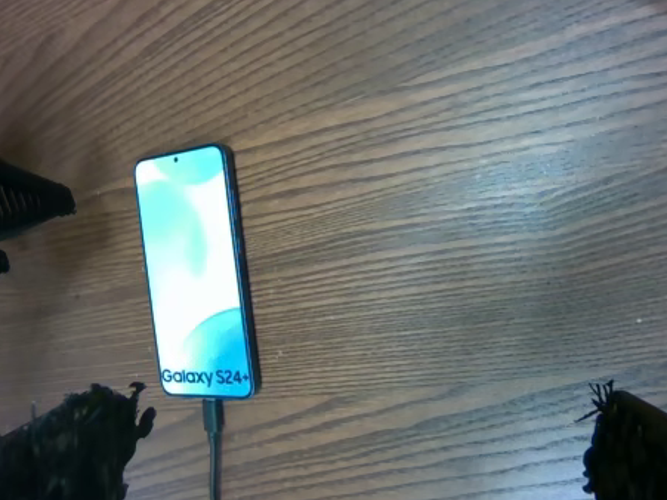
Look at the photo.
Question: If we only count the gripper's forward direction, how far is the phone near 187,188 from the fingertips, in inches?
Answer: 8.3 in.

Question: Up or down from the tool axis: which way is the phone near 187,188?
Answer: Move down.

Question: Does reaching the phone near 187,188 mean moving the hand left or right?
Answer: Left, no doubt.

